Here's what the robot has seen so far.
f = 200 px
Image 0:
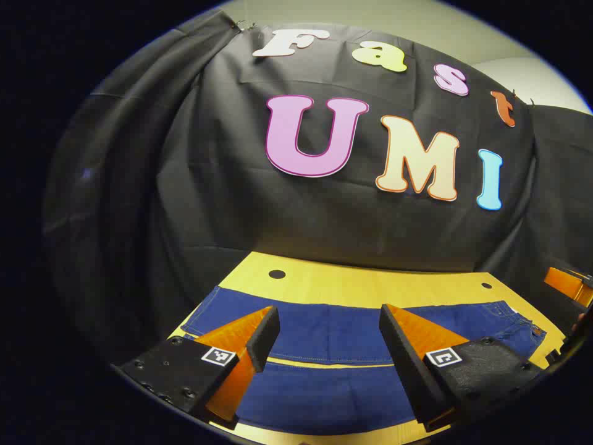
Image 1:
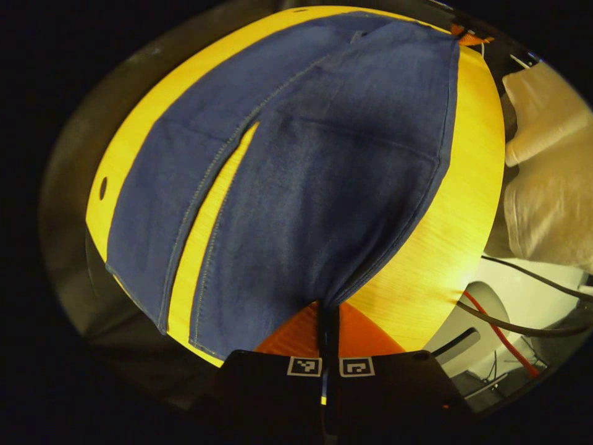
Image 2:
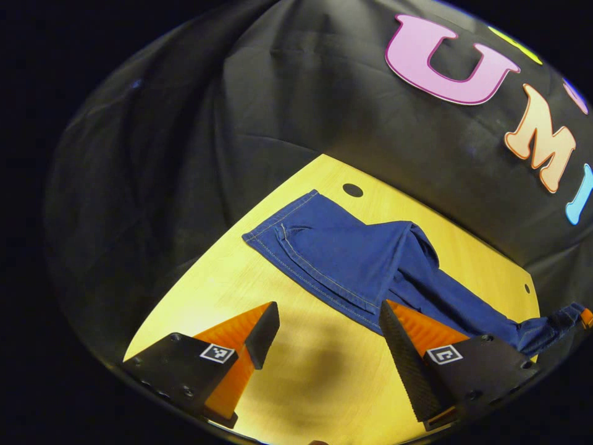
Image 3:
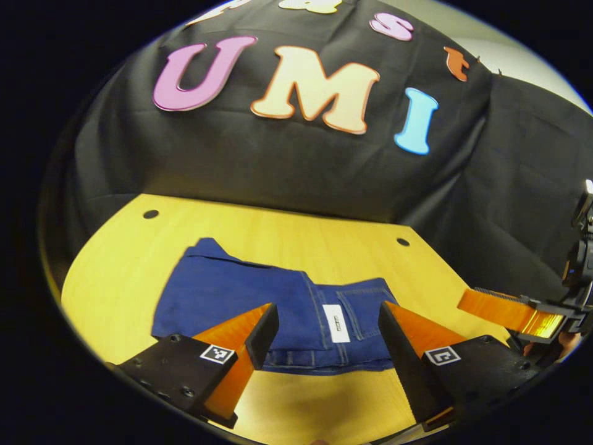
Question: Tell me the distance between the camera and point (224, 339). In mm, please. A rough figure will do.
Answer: 89

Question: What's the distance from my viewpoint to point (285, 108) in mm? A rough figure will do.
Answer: 435

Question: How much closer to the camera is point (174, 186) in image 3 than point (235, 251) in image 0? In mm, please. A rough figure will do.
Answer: 107

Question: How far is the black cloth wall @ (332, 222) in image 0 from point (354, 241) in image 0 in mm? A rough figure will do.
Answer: 98

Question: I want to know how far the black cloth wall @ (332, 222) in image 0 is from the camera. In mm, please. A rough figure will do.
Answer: 590

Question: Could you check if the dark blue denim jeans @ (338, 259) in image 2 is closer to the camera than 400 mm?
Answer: Yes.

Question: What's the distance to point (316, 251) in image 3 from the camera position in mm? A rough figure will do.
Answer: 498

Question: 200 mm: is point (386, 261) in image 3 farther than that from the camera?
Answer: Yes.

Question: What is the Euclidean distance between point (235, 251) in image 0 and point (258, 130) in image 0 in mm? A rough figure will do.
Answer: 459

